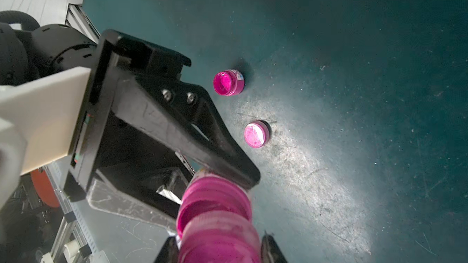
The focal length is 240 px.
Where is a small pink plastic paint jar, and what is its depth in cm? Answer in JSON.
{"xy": [218, 257], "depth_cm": 8.6}
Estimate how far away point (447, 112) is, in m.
0.211
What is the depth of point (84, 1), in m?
0.561
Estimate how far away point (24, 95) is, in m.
0.098
